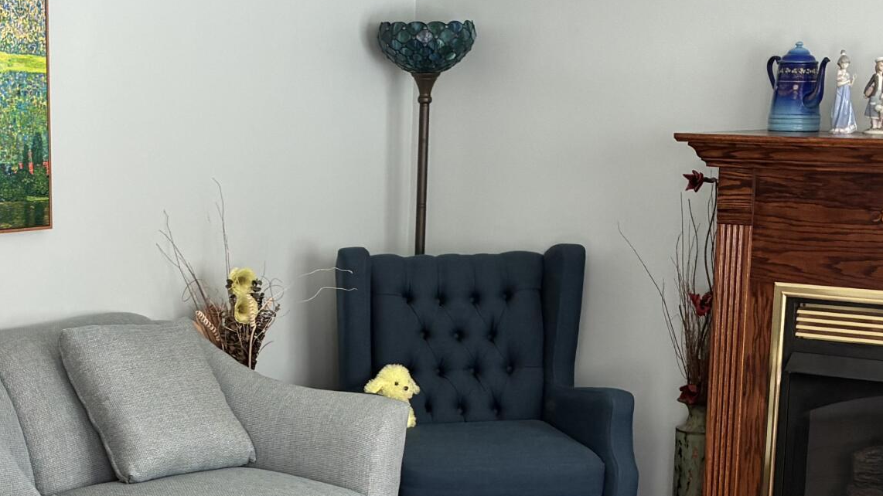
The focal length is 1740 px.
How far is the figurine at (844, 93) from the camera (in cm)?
452.1
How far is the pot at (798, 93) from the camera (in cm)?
459.2
